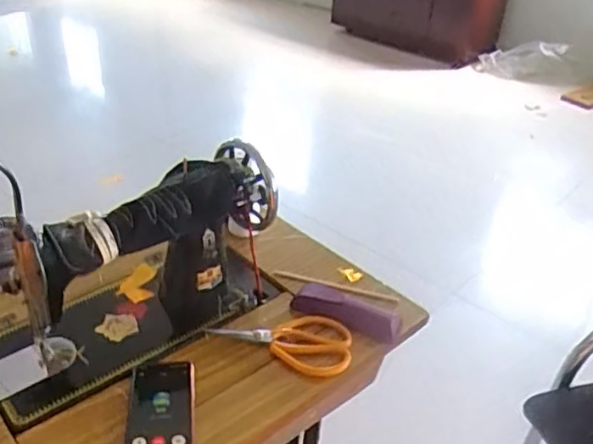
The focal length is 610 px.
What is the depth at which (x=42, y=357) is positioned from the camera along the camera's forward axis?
772 millimetres

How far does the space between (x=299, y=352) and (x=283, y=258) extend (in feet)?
0.67

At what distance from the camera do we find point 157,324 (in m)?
0.84

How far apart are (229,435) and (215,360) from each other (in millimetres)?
113

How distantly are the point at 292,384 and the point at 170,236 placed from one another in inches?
9.35

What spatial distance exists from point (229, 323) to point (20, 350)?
0.904 ft

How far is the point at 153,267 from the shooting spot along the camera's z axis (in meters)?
0.91

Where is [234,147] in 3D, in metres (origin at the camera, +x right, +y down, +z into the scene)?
(-0.087, -0.105, 0.858)

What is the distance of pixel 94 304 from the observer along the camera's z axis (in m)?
0.86

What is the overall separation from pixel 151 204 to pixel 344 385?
337mm

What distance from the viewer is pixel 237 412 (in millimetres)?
722

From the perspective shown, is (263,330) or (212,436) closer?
(212,436)

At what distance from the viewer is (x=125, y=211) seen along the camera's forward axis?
2.493 feet

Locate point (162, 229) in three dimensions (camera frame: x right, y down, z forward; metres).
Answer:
(-0.168, 0.009, 0.757)

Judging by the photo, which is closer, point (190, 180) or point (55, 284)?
point (55, 284)

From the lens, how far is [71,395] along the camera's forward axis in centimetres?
72.1

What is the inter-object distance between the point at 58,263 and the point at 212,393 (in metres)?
0.24

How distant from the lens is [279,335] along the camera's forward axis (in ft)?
2.69

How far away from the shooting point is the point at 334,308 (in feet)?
2.81

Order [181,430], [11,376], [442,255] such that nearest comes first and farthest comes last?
[181,430] → [11,376] → [442,255]

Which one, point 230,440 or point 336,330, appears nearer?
point 230,440

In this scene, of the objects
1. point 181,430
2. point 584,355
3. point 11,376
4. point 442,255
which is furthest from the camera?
point 442,255

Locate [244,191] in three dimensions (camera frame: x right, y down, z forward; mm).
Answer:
(-68, -40, 804)
